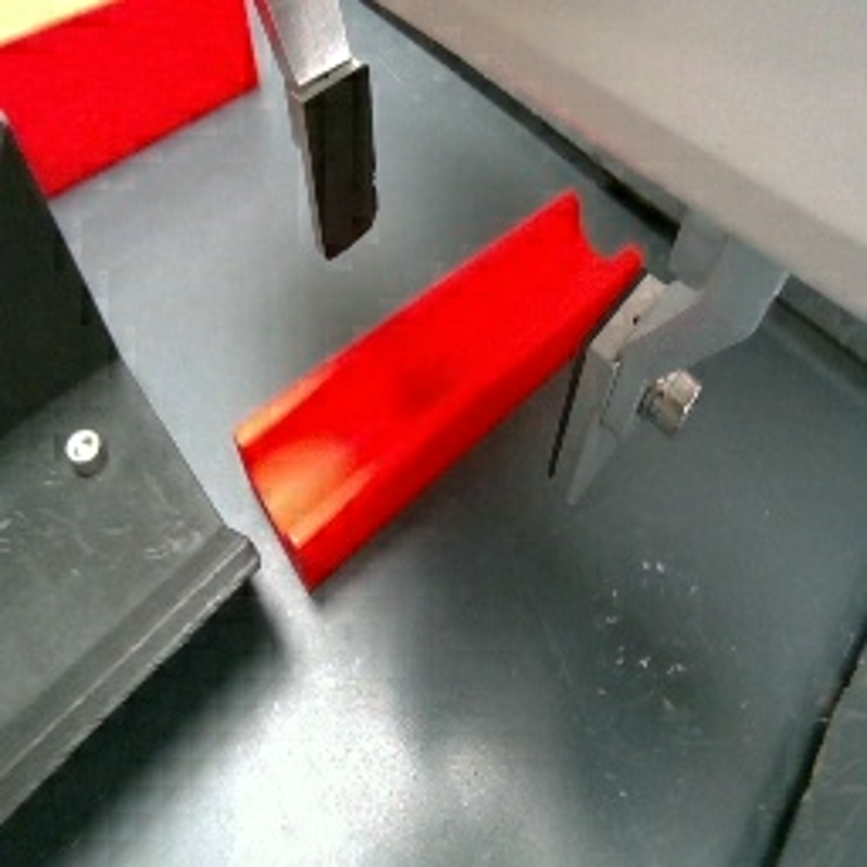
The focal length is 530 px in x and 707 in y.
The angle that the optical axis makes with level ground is 55°.
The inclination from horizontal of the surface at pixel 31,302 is 90°.
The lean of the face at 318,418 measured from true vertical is 29°.
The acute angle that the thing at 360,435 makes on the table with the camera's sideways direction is 38°.
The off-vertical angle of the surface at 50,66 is 0°.
